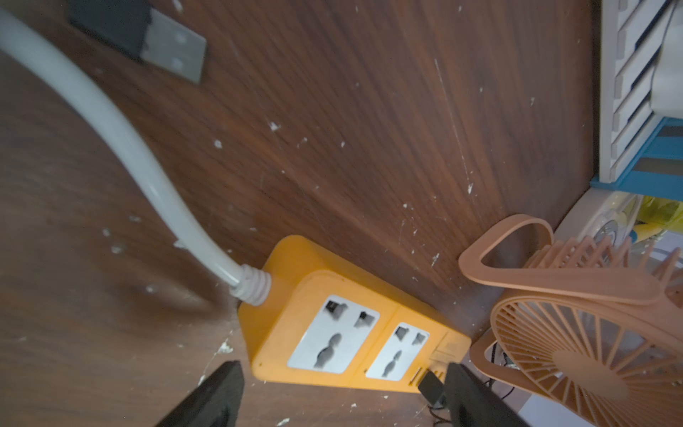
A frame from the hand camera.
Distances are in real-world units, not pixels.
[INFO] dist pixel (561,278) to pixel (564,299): 1cm
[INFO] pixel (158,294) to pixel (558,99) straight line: 25cm
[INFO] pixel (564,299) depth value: 14cm
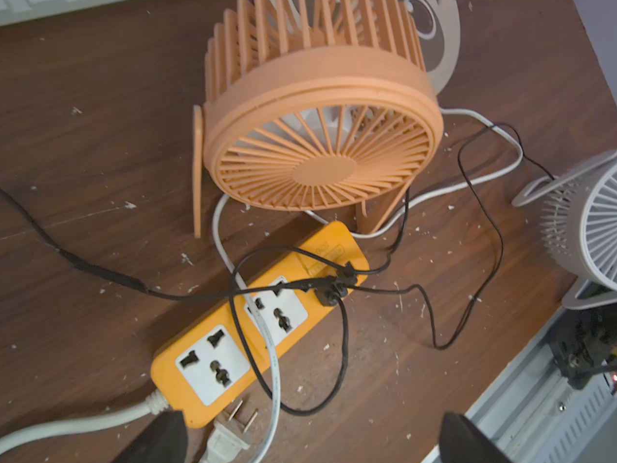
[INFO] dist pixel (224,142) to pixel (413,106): 8cm
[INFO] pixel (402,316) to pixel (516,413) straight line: 16cm
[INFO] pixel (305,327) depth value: 23cm
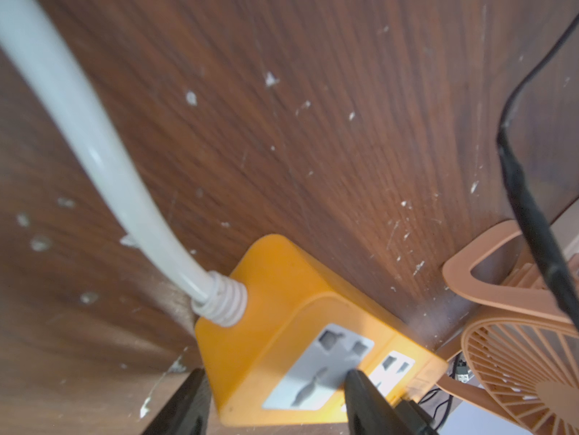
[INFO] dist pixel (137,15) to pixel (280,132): 4cm
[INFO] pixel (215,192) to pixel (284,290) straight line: 3cm
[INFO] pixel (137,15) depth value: 5cm
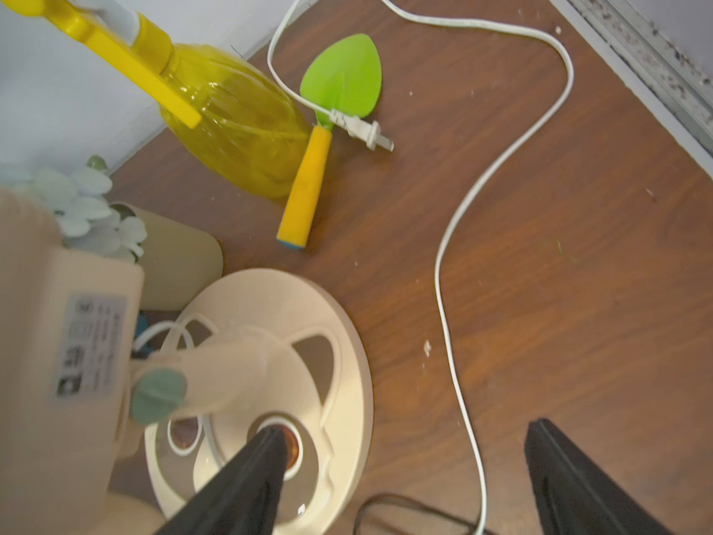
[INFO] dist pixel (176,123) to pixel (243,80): 5cm
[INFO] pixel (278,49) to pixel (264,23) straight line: 4cm
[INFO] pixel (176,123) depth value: 22cm
